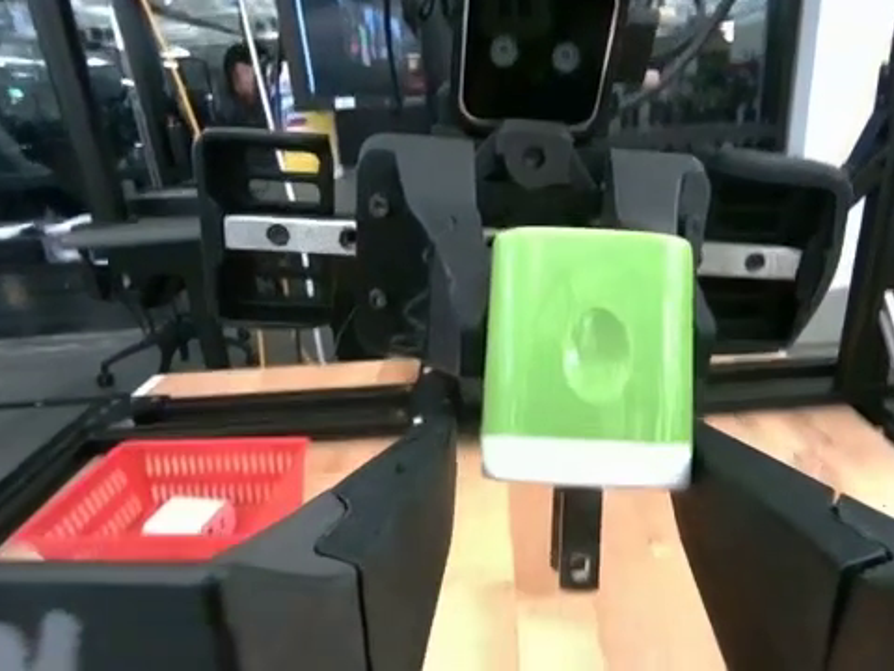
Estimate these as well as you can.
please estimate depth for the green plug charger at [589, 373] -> 98 mm
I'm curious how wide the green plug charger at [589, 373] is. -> 34 mm
